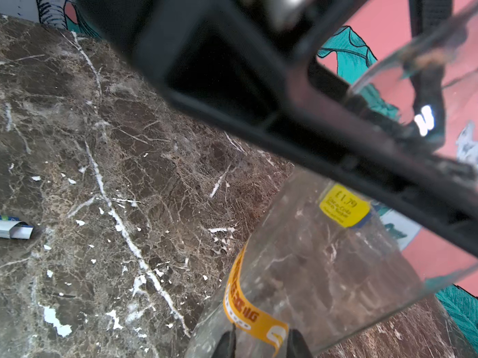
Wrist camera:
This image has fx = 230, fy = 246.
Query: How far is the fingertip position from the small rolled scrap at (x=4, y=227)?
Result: About 25.0cm.
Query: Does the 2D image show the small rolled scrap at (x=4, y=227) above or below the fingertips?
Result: Above.
